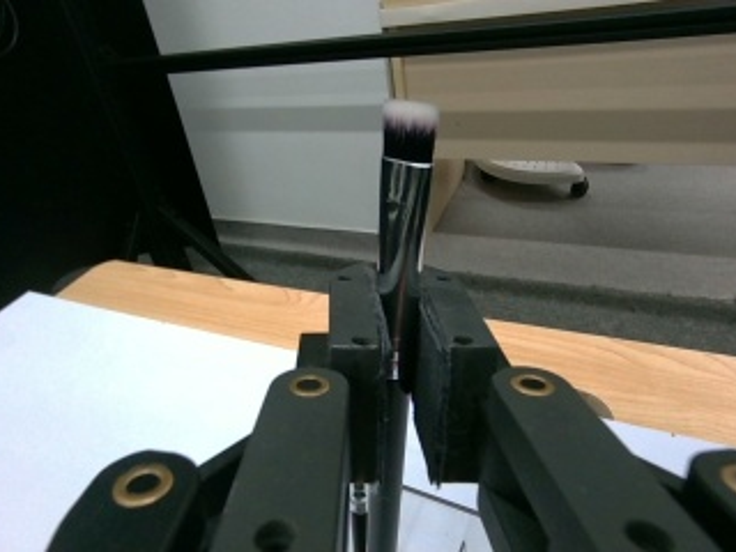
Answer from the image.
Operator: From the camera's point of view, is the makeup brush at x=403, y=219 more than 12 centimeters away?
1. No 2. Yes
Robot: 1.
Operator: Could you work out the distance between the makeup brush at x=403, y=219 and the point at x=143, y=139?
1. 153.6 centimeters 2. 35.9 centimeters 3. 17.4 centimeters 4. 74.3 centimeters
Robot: 1.
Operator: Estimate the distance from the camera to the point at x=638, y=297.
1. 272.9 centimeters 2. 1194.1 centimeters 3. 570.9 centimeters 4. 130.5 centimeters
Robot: 4.
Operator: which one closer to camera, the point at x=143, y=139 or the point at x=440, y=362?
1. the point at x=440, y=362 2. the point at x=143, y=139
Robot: 1.
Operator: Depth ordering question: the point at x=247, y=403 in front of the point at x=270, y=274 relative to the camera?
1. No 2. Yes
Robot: 2.
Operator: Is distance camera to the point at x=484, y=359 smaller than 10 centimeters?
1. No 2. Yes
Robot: 2.
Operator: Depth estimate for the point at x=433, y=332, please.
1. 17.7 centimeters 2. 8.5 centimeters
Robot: 2.
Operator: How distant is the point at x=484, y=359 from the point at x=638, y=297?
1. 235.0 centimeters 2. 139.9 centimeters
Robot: 2.
